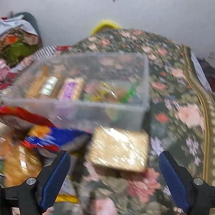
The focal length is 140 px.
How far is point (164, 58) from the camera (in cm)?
49.8
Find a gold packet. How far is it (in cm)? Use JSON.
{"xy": [119, 149], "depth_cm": 17.6}
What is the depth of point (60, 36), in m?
1.410
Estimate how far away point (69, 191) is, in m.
0.151
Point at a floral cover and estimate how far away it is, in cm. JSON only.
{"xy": [185, 113], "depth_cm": 22.7}
